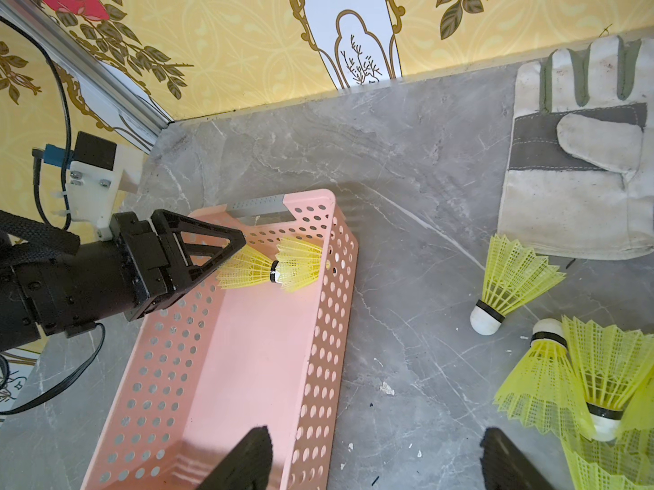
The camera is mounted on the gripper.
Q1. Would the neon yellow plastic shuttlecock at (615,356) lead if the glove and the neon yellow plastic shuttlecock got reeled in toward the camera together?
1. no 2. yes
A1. 2.

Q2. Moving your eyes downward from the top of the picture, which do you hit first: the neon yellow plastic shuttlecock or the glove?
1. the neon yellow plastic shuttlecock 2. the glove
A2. 2.

